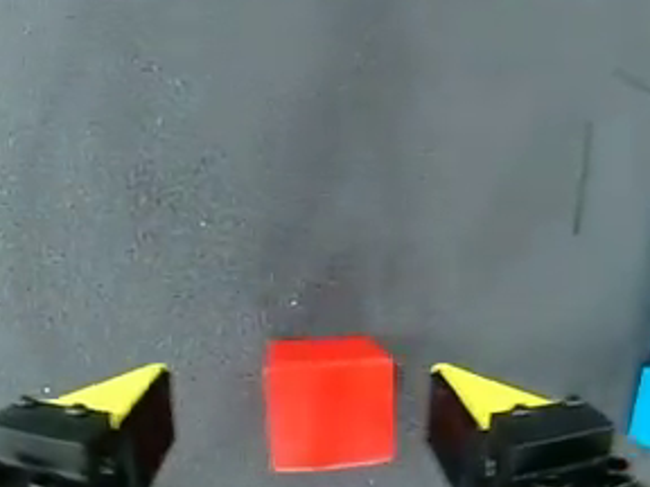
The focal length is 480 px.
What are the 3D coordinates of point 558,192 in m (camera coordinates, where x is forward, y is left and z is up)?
(0.145, -0.078, 0.016)

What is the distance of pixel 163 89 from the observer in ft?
0.44

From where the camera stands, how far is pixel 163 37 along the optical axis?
0.14 m

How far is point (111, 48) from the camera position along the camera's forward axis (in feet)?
0.44

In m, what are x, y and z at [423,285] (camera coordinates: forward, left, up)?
(0.141, -0.029, -0.013)

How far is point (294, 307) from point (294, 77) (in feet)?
0.23

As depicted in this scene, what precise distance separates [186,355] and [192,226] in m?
0.04

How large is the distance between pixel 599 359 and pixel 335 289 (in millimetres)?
98

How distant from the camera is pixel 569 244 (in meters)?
0.14

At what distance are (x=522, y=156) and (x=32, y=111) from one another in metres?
0.16

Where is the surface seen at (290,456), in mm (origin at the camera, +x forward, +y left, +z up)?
(108, 8, -52)

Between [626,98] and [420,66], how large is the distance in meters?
0.08

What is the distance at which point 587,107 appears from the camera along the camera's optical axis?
0.481 ft

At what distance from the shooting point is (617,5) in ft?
0.49

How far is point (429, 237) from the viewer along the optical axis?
141 millimetres

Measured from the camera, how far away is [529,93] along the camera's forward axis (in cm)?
14.5

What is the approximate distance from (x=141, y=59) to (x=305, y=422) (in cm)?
11.7

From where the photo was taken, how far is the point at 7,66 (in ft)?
0.43
